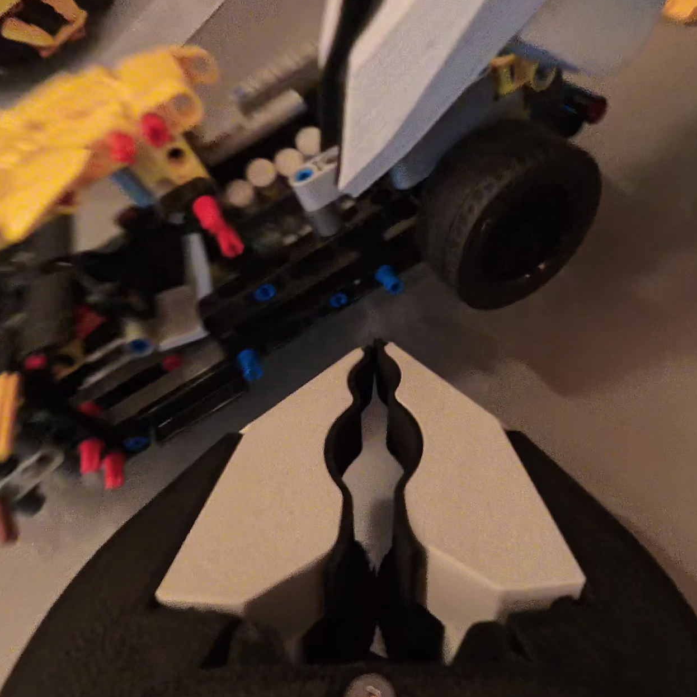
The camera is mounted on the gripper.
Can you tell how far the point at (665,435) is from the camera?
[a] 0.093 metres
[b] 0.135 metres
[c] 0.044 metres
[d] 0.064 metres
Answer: [b]
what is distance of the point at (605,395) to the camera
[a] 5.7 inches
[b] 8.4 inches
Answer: [a]
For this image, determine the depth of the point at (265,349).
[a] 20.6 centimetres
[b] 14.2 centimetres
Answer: [b]
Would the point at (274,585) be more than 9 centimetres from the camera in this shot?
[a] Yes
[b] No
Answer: [b]
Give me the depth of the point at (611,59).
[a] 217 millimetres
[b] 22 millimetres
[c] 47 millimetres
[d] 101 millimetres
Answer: [d]
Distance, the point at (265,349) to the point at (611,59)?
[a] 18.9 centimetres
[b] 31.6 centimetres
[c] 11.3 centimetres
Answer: [c]
